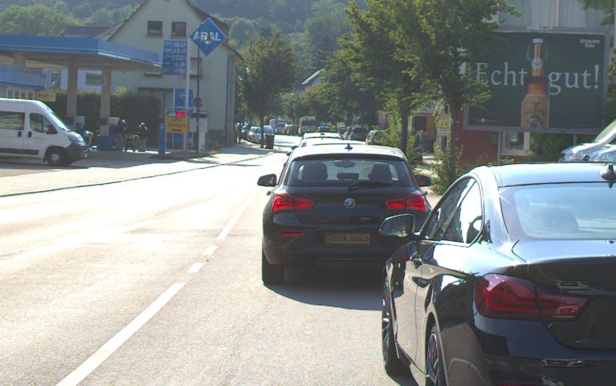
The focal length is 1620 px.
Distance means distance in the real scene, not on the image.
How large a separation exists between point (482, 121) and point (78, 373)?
3391 cm

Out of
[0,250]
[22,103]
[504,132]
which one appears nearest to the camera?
[0,250]

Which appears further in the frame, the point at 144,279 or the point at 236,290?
the point at 144,279

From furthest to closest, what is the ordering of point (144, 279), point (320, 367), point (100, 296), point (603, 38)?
point (603, 38)
point (144, 279)
point (100, 296)
point (320, 367)

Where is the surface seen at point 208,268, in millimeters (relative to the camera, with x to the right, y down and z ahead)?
(-1126, 856, 18466)

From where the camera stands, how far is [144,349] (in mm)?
11419

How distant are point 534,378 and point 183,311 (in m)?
7.84

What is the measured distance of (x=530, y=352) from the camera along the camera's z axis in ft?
21.0

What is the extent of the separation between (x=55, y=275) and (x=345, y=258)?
3551 mm

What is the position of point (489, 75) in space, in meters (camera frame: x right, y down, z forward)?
(4.85, -3.13, 43.31)

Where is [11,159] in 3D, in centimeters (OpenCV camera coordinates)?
(-957, -108, 5259)

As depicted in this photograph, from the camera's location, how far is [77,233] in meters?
24.6

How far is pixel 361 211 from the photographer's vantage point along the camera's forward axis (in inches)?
613

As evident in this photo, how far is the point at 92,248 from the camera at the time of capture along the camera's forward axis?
70.5 ft

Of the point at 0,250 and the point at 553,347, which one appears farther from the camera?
the point at 0,250

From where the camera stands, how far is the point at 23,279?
17.0 m

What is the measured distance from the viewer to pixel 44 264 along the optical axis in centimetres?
1881

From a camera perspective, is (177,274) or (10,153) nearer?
(177,274)

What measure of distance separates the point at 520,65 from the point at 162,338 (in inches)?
1266

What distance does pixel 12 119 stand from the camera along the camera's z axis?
61464 mm

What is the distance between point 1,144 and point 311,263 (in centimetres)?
3745

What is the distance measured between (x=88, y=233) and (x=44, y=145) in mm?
37511

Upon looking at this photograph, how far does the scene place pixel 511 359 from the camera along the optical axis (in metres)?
6.47
